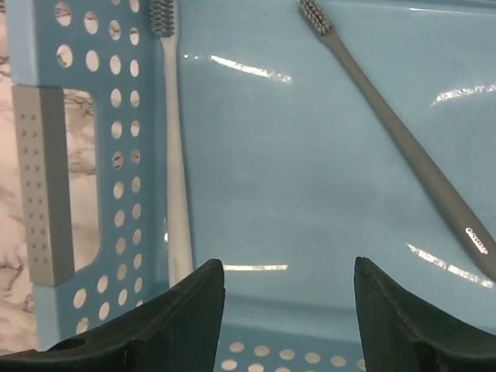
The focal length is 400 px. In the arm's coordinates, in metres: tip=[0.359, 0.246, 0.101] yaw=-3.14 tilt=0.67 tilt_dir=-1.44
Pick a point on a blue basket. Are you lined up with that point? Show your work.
Blue basket: pixel (39, 173)
Going straight down, the gripper lands at: (308, 221)
Offset right in the image ≈ -0.095 m
Offset up in the image ≈ 0.036 m
Image right, in the arm's axes = (cos(yaw), sin(yaw)) = (cos(-3.14), sin(-3.14)) = (-1.000, -0.002)
Image up, in the arm's axes = (-sin(yaw), cos(yaw)) = (0.002, -1.000)
Move = offset right × image right + offset up × image up = -0.095 × (-1.000, -0.002) + 0.036 × (0.002, -1.000) = (0.095, -0.036) m
Target = tip + move = (0.359, 0.246) + (0.095, -0.036) = (0.454, 0.210) m
Distance to move = √(0.095² + (-0.036)²) = 0.102 m
Lined up (within 0.02 m)? 0.102 ≥ 0.02, so no
